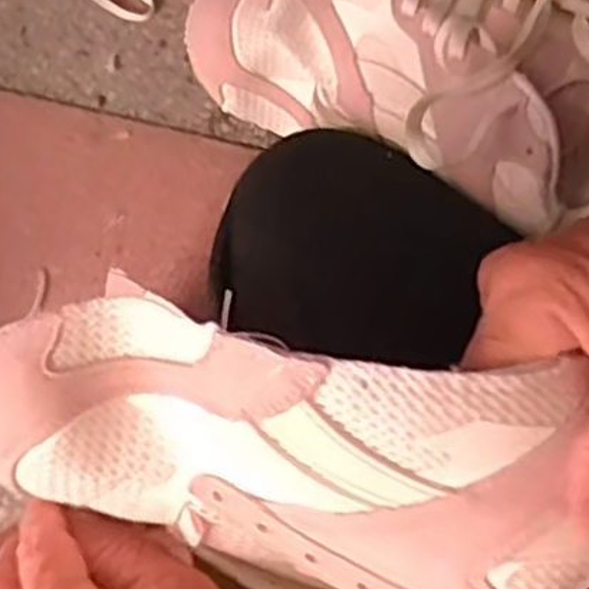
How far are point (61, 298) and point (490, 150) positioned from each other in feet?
1.55

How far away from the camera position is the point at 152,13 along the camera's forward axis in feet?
2.82

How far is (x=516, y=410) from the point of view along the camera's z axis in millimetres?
249

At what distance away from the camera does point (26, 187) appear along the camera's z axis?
2.702 ft

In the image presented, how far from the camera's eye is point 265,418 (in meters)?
0.26

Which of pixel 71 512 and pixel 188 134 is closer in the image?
pixel 71 512

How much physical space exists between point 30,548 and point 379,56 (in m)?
0.27

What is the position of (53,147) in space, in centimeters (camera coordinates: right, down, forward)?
(-22.0, -13.4, 83.1)

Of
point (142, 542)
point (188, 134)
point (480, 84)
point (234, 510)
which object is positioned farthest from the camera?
point (188, 134)

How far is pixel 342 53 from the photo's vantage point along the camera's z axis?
45.9cm

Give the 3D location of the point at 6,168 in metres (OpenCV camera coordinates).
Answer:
(-0.262, -0.114, 0.827)

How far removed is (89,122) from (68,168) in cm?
4.7

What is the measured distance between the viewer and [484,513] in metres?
0.26

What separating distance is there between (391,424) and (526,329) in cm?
4.3

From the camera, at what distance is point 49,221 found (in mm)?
814

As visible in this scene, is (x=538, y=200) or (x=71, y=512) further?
(x=538, y=200)

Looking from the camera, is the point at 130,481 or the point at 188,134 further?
the point at 188,134

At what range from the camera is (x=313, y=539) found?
28.0 cm

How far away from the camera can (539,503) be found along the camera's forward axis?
0.835ft

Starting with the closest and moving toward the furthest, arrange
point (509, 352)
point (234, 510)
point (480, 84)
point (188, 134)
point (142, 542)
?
point (509, 352) < point (234, 510) < point (142, 542) < point (480, 84) < point (188, 134)

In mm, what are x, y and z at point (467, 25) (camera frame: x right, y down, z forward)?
(78, -122, 413)

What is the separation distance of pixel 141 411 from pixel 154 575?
56mm

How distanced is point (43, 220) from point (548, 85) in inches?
20.43
